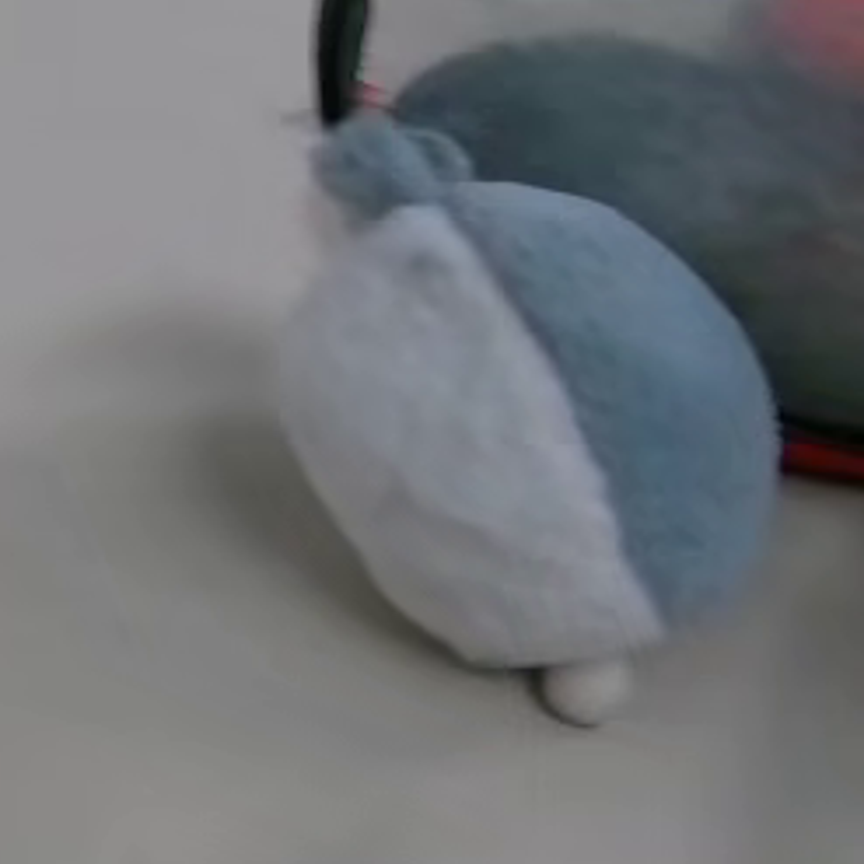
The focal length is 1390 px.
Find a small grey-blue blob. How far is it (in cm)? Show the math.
Location: (648, 351)
Edge pixels: (555, 193), (747, 566)
Apparent size = sqrt((747 - 555)^2 + (566 - 193)^2) = 420 px
Actual size ≈ 5.1 cm
Depth = focal length * actual size / apparent size = 1390 * 5.1 / 420 = 16.9 cm
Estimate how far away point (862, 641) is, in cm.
19.9
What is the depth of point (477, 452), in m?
0.160
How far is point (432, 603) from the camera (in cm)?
17.4
